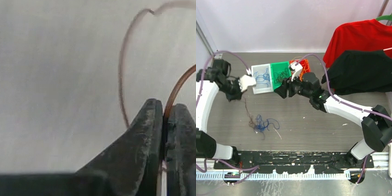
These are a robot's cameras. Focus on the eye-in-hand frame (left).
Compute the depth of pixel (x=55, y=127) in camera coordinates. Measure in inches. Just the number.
15.5

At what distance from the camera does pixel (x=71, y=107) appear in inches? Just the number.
14.9

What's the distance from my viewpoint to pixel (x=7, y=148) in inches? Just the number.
16.6

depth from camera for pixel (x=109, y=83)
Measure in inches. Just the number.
14.0

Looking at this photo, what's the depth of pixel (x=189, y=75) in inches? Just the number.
13.1

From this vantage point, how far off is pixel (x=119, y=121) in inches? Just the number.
14.7

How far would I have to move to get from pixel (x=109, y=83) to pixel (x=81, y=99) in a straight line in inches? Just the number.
1.3

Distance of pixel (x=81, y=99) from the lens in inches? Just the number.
14.7

